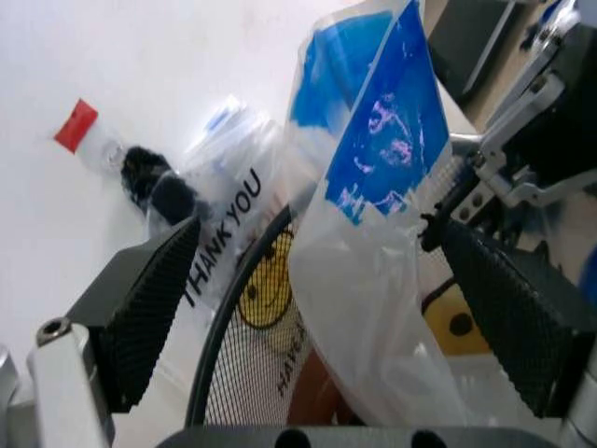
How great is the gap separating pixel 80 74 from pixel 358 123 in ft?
1.324

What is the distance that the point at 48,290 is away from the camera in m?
0.338

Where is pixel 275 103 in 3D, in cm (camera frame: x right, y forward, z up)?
(-3.5, 48.8, 15.0)

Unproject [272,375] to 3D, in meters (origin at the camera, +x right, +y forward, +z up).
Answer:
(-0.032, 0.393, -0.145)

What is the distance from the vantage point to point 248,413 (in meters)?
0.351

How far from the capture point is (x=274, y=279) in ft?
1.420

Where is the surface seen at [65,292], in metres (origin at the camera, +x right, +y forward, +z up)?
(-0.267, 0.344, -0.056)

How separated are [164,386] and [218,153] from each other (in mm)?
230

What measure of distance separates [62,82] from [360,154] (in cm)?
40.9

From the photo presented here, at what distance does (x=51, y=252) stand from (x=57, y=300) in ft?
0.137

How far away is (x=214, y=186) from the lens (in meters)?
0.392

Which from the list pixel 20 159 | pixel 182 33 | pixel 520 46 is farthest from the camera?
pixel 520 46

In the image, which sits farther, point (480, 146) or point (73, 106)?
point (73, 106)

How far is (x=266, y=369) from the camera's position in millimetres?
392

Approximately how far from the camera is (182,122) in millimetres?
423

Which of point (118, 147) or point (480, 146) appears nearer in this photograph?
point (480, 146)

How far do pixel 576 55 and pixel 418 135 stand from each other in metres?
0.066

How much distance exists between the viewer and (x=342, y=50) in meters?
0.150

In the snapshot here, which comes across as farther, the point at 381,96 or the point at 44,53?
the point at 44,53

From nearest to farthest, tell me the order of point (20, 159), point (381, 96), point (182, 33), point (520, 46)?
point (381, 96), point (20, 159), point (182, 33), point (520, 46)

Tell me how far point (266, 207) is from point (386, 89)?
0.933ft

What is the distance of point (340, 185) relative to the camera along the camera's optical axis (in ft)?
0.458

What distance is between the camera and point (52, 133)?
0.358 meters
